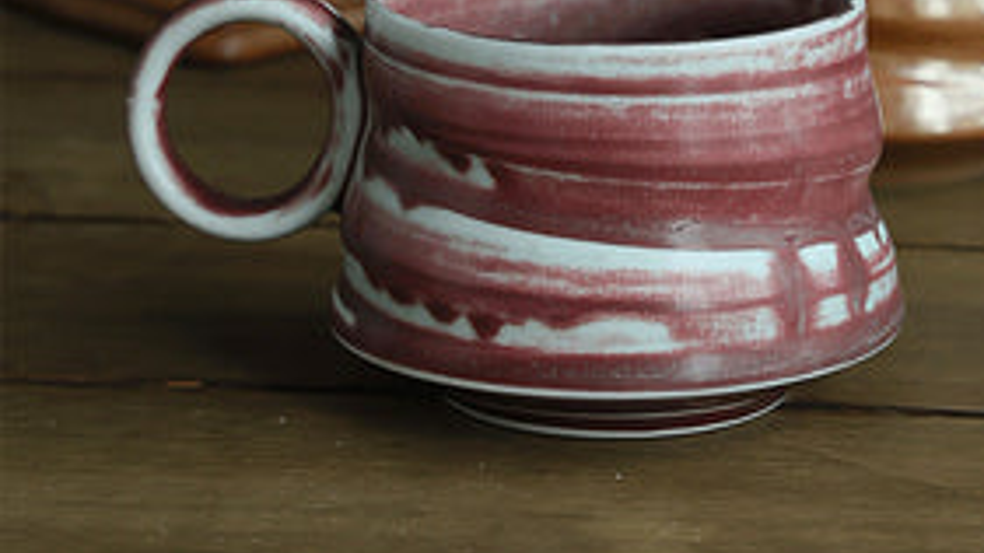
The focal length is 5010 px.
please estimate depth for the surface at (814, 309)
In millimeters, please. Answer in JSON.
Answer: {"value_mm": 792}
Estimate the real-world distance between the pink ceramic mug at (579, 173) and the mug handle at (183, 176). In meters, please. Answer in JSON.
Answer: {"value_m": 0.077}
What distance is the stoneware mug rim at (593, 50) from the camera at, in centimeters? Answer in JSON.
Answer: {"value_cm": 78.0}
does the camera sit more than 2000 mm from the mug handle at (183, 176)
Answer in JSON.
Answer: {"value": false}
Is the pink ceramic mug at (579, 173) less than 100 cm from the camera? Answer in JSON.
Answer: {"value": true}
